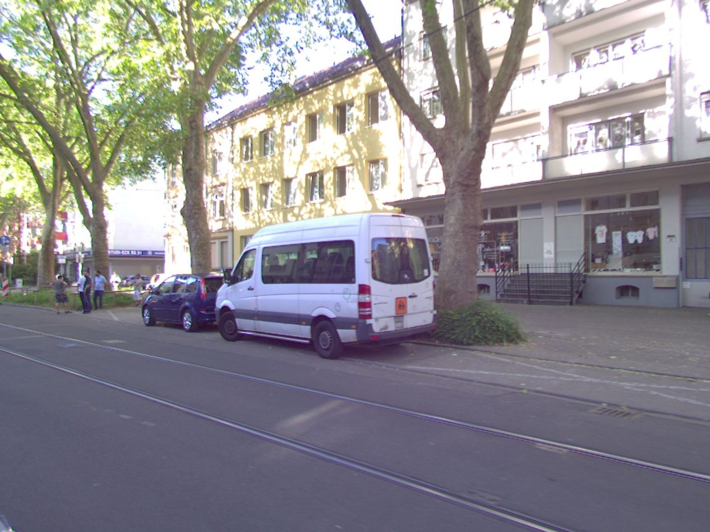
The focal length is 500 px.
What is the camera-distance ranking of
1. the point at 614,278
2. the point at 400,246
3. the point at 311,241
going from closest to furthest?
the point at 400,246, the point at 311,241, the point at 614,278

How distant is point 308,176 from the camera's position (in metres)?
31.2

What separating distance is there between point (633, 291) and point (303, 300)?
1369 centimetres

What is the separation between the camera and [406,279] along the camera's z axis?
29.0 feet

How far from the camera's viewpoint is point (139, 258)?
188ft

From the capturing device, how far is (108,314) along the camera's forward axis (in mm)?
23177

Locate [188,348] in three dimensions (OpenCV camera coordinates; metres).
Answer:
(-3.70, 1.79, 11.32)

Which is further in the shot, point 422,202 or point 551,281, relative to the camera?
point 422,202

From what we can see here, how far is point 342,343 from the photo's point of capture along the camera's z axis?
8.79m

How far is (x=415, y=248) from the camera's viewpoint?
931 centimetres

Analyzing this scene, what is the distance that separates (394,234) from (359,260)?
864mm

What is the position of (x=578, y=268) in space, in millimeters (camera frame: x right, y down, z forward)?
(8710, 118, 18970)

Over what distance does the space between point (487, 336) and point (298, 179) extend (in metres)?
23.9

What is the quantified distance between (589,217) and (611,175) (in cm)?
239

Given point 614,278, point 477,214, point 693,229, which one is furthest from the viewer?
point 614,278

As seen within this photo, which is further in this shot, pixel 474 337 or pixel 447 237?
pixel 447 237

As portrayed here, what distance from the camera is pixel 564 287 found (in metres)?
18.6

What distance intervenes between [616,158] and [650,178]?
145cm

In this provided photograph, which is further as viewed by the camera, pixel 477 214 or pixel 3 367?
pixel 477 214

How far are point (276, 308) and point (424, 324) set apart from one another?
3.05 m

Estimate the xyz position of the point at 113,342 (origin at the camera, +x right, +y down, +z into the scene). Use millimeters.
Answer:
(-5962, 1838, 12642)

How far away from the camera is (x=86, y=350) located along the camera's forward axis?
10955 millimetres

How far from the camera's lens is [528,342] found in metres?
10.1
